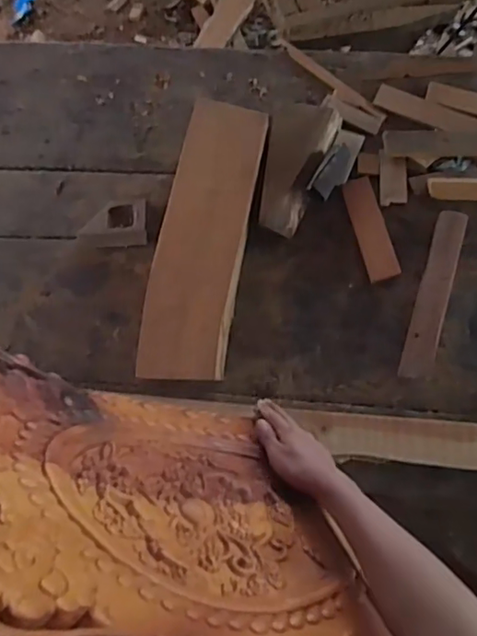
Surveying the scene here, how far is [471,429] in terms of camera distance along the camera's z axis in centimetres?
83.6

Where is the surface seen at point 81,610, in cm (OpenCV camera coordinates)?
(-10.0, 18.9, 39.9)

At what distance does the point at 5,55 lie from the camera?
1055mm

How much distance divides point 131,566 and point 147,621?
0.047 metres

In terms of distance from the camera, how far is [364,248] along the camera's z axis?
0.918m

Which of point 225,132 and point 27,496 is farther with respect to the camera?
point 225,132

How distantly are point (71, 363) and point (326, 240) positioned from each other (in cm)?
46.8

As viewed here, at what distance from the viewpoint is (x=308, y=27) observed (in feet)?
3.519

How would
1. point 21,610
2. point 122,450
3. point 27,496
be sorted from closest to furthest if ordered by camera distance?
point 21,610 < point 27,496 < point 122,450

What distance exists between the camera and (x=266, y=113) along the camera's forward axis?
93.3 centimetres

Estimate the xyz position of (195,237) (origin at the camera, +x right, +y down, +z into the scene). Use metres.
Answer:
(-0.063, -0.133, 0.876)

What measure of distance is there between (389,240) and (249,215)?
0.792 ft

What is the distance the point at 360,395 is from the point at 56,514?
1.845ft

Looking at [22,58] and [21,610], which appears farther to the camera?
[22,58]

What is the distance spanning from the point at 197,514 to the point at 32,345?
0.486 meters

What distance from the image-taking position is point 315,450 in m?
0.727

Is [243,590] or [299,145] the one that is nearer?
[243,590]

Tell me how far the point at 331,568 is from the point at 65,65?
0.958 meters

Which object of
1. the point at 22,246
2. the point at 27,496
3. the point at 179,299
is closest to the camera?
the point at 27,496

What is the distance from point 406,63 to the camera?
0.998 m

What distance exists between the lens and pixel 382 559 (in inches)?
22.64

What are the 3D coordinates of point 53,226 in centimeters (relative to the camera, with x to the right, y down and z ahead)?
(-31.5, -16.6, 99.0)

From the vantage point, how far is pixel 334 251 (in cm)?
93.5
